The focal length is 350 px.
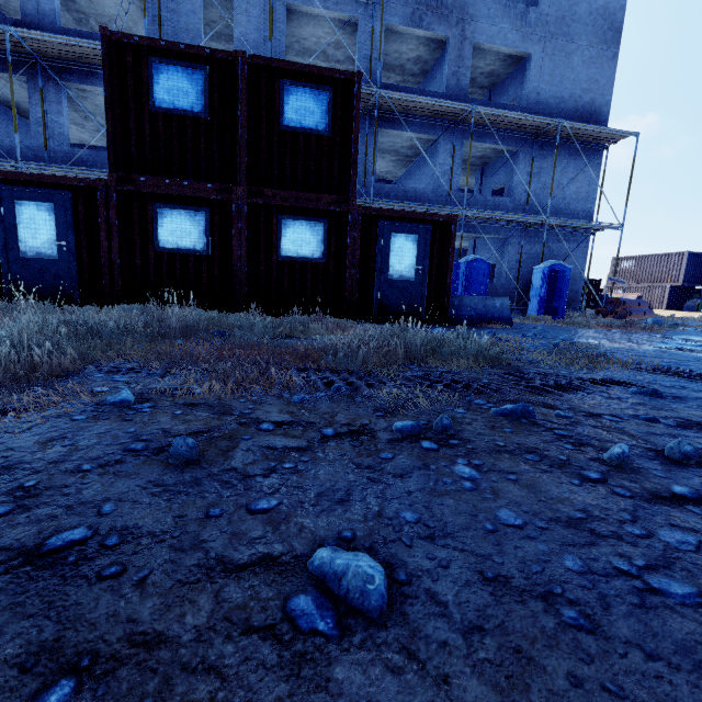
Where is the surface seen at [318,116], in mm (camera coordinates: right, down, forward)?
(-678, -4910, 7359)

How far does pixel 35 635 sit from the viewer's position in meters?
0.68

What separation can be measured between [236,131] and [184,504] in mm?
7985

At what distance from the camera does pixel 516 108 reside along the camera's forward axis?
52.9 feet

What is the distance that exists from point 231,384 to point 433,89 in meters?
20.8

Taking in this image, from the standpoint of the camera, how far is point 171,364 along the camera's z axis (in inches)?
119

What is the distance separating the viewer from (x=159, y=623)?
28.4 inches

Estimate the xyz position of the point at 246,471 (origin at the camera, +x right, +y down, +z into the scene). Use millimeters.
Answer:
(-399, 457, 1337)

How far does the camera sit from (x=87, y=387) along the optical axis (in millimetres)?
2262

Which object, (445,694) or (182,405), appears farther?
(182,405)

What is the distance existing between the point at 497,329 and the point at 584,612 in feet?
26.6

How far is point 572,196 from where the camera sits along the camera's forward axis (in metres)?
17.4

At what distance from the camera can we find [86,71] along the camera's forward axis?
1291 centimetres

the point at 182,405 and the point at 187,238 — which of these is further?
the point at 187,238

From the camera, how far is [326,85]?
7.28m

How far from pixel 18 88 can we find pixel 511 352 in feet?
70.0

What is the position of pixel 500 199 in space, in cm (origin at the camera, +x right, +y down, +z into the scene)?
(714, -724, 1673)

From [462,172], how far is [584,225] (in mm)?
8437

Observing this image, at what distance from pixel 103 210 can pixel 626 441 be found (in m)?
8.66

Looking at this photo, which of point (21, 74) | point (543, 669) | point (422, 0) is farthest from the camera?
point (422, 0)

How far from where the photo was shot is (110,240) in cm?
706

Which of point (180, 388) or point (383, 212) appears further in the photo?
point (383, 212)

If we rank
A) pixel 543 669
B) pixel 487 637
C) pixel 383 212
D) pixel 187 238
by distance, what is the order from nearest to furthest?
pixel 543 669, pixel 487 637, pixel 187 238, pixel 383 212
